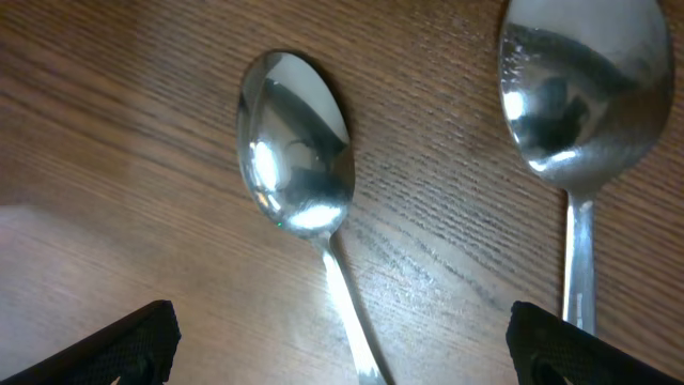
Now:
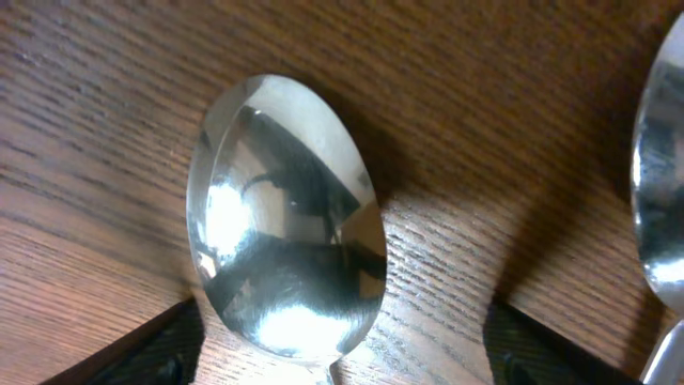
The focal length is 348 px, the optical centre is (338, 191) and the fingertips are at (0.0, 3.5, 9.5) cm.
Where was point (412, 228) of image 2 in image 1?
[378, 148]
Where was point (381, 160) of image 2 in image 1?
[349, 99]
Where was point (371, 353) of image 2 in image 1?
[367, 249]
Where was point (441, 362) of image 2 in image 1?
[419, 255]
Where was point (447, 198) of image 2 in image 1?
[396, 123]
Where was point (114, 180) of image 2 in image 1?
[197, 127]
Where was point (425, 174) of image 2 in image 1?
[379, 106]
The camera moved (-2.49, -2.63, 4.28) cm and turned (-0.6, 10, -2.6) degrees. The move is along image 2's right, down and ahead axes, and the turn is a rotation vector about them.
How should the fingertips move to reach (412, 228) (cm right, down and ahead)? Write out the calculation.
Match in image 1: (378, 148)
Lens distortion: small
Corrected for the turn = (378, 148) rotated by (0.6, -10, 2.6) degrees = (319, 145)
Parallax in x = 319 - 412 = -93 px
Pixels from centre = 319 - 338 = -19 px
Depth = (focal length * move right - pixels from centre * move ahead) / parallax = (348 * (-2.49) - (-19) * 4.28) / (-93) = (-866.52 - (-81.32)) / (-93) = -785.2 / (-93) = 8.4 cm
Right of the camera = (x - centre x) * depth / focal length = (412 - 338) * 8.4 / 348 = 1.8 cm
Down from the camera = (y - centre y) * depth / focal length = (228 - 191) * 8.4 / 348 = 0.9 cm
Offset = (right, down, depth) - fingertips = (1.8, 0.9, 8.4) - (0.0, 3.5, 9.5) = (1.8, -2.6, -1.1) cm
Is that point where the fingertips would close? no
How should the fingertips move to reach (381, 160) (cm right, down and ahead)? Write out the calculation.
Match in image 1: (349, 99)
Lens distortion: small
Corrected for the turn = (349, 99) rotated by (0.6, -10, 2.6) degrees = (292, 93)
Parallax in x = 292 - 381 = -89 px
Pixels from centre = 292 - 338 = -46 px
Depth = (focal length * move right - pixels from centre * move ahead) / parallax = (348 * (-2.49) - (-46) * 4.28) / (-89) = (-866.52 - (-196.88)) / (-89) = -669.64 / (-89) = 7.5 cm
Right of the camera = (x - centre x) * depth / focal length = (381 - 338) * 7.5 / 348 = 0.9 cm
Down from the camera = (y - centre y) * depth / focal length = (160 - 191) * 7.5 / 348 = -0.7 cm
Offset = (right, down, depth) - fingertips = (0.9, -0.7, 7.5) - (0.0, 3.5, 9.5) = (0.9, -4.2, -2.0) cm
Is that point where the fingertips would close? no
